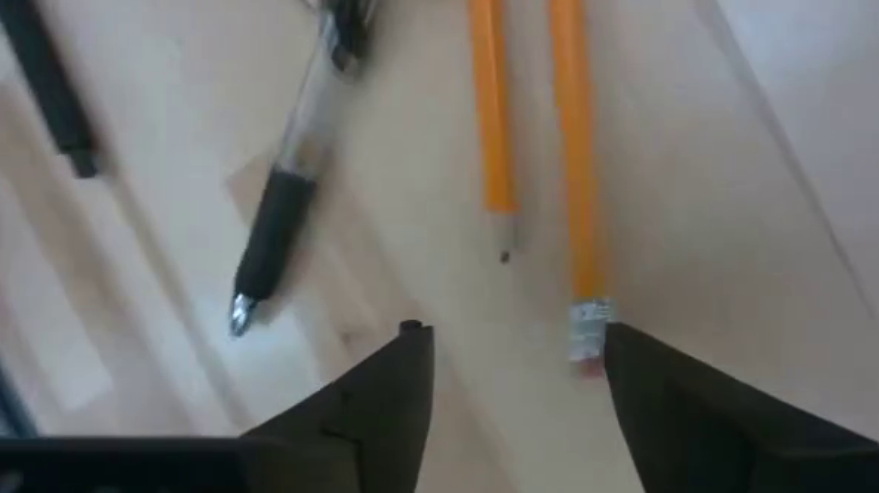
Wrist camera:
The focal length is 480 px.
Prompt: For alignment with the orange pencil near (489, 79), how should the TCP move across and up or down in its own frame (centimeters)? A rough figure will do.
Response: Left: 1 cm and up: 6 cm.

Prompt: Robot, how far forward along the approach axis is the orange pencil near (489, 79) from your fingertips (centimeters)? A rough figure will do.
Response: About 2 cm.

